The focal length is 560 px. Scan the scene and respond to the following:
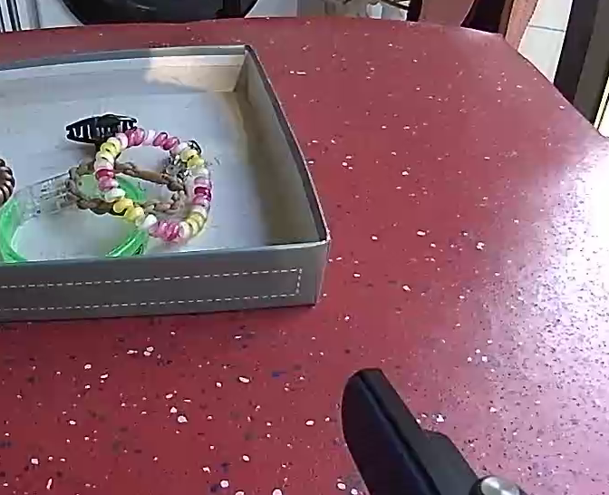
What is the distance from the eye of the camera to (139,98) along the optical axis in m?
0.366

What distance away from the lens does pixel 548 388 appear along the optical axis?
8.93 inches

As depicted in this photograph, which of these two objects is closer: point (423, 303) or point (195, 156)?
point (423, 303)

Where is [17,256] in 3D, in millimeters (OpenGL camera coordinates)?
(-129, -5, -228)

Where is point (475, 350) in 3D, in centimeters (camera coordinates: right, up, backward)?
(7.8, -4.5, -23.8)

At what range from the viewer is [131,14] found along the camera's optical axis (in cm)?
114.4

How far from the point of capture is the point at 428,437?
0.305 ft

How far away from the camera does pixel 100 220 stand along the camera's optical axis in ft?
0.874

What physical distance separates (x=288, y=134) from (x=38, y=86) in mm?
194

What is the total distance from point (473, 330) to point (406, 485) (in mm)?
172

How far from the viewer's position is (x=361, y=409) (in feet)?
0.354

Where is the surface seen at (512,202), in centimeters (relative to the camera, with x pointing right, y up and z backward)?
(12.9, 2.6, -32.4)

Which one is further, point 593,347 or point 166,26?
point 166,26

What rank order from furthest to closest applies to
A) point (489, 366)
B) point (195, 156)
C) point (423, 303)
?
point (195, 156), point (423, 303), point (489, 366)

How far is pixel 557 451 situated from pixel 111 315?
19.9 cm

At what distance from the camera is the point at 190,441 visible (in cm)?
19.1

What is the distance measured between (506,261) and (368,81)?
0.673 feet

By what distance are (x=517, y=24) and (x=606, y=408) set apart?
823 millimetres

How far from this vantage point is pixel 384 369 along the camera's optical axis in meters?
0.226

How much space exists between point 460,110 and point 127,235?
10.70 inches

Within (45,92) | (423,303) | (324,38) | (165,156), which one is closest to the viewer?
(423,303)

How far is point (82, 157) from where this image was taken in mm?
306

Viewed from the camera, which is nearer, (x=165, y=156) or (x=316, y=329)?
(x=316, y=329)
